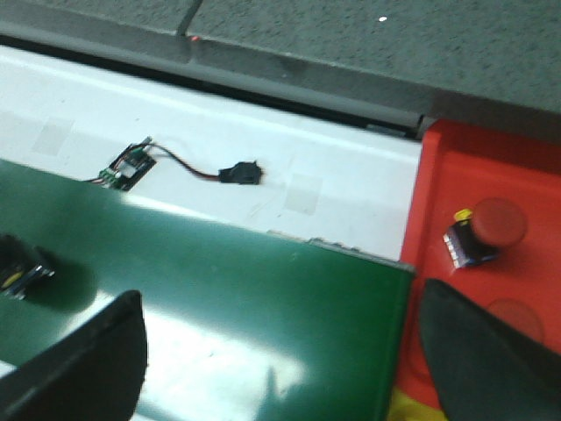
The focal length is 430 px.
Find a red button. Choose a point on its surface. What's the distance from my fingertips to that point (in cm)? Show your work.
Where the fingertips would meet: pixel (288, 318), depth: about 11.7 cm
Red button: pixel (500, 224), depth: about 30.5 cm
Ahead = object depth - fingertip depth = 30.5 - 11.7 = 18.8 cm
Right of the fingertips: about 15.3 cm
Down from the fingertips: about -1.5 cm
Straight-line distance = sqrt(ahead^2 + right^2 + down^2) = sqrt(18.8^2 + 15.3^2 + (-1.5)^2) = 24.3 cm
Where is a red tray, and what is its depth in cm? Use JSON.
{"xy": [470, 164], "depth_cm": 41.1}
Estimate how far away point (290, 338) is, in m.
0.293
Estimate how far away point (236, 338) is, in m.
0.296
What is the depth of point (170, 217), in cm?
33.6
